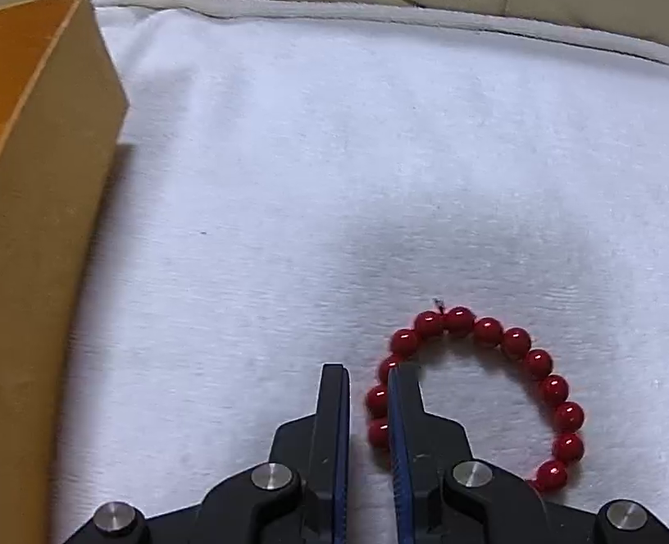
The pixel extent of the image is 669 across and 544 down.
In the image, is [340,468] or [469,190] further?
[469,190]

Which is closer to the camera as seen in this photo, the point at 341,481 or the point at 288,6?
the point at 341,481

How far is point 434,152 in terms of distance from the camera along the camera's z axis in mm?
199

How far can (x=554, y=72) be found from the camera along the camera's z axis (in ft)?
0.80

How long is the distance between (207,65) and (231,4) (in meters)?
0.07

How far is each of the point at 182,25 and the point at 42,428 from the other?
23.6 centimetres

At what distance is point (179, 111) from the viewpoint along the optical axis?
215 mm

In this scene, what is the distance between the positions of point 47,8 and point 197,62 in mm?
98

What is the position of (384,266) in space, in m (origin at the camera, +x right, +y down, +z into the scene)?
(0.017, -0.002, 0.167)

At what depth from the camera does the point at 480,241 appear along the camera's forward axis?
17.3 centimetres

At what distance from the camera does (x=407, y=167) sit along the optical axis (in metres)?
0.19

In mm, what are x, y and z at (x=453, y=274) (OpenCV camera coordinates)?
(40, 1, 165)

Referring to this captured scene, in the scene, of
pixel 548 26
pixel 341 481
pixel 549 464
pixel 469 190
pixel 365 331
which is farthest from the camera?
pixel 548 26

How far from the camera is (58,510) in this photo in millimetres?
122

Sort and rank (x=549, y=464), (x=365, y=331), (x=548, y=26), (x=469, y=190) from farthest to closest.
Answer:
(x=548, y=26) > (x=469, y=190) > (x=365, y=331) > (x=549, y=464)

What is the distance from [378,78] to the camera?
0.23 m

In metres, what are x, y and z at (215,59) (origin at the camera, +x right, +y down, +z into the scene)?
(-0.063, -0.109, 0.240)

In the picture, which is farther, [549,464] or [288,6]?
[288,6]

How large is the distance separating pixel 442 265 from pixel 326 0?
0.657ft

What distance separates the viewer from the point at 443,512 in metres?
0.08

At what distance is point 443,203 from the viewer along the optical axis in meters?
0.18

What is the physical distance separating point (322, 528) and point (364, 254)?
10.7 centimetres

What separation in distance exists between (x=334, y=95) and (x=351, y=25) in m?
0.08
